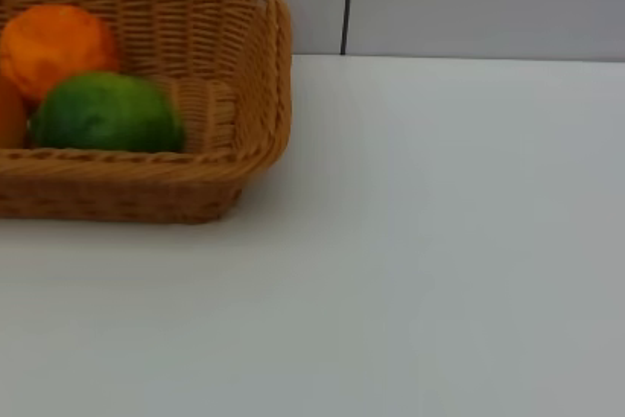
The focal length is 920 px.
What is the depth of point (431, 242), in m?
0.548
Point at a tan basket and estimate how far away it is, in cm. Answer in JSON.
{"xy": [213, 43], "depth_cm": 63.5}
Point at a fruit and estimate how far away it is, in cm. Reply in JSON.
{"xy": [101, 111], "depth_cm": 51.4}
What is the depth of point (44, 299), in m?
0.515
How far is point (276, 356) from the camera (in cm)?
48.8
